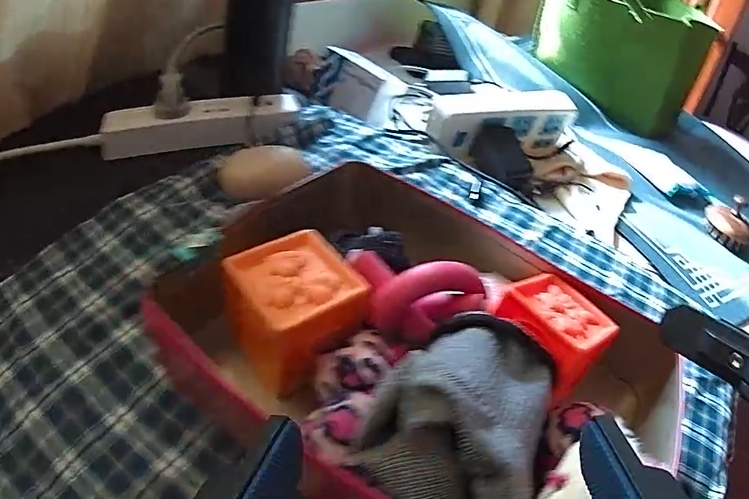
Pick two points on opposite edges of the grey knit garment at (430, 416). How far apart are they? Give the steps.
True size: about 6.4 cm
Edges: (376, 394), (533, 458)
Size in pixels = sqrt((533 - 376)^2 + (458 - 394)^2) = 170 px
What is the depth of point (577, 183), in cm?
53.1
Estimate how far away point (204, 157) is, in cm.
36.6
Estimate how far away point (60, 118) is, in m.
0.357
